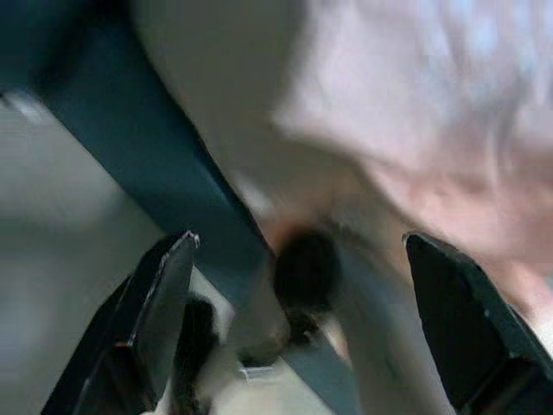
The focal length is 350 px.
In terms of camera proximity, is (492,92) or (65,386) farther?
(492,92)

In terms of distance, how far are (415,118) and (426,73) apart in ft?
0.098

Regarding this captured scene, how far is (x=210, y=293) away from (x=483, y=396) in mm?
563

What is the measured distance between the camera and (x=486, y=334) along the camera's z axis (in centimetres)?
7.2

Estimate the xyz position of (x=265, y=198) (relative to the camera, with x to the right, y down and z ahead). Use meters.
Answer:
(-0.013, -0.008, 0.373)

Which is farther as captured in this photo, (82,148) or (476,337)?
(82,148)

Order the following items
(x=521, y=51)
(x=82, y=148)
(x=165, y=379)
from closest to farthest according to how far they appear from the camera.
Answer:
(x=165, y=379) < (x=521, y=51) < (x=82, y=148)

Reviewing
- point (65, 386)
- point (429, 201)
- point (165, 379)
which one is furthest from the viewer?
point (429, 201)

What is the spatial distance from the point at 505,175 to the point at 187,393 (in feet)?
1.585

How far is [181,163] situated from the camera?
0.418 m

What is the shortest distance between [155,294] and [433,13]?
7.78 inches

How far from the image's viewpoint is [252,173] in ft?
1.188

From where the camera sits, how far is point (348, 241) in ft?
1.092

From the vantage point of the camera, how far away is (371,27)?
0.641 feet

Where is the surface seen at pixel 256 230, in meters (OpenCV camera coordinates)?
(-0.026, 0.029, 0.420)

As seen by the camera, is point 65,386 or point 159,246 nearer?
point 65,386

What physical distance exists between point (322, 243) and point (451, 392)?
26.4cm

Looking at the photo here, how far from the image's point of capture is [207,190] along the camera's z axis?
42.3 cm

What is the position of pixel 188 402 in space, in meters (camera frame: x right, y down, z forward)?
(-0.127, 0.279, 0.495)

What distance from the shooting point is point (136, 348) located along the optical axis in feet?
0.225

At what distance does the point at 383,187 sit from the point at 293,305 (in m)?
0.147

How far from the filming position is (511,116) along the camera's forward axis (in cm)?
21.9

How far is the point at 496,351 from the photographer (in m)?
0.069
